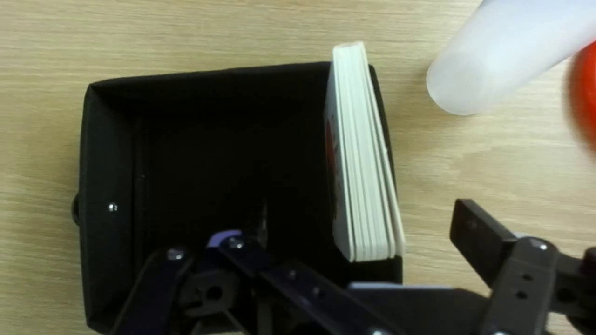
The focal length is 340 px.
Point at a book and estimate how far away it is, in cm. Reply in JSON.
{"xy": [369, 237], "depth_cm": 14.0}
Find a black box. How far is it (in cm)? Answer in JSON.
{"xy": [203, 140], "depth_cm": 25.3}
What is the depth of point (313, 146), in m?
0.251
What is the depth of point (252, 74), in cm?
19.2
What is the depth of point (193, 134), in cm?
25.3
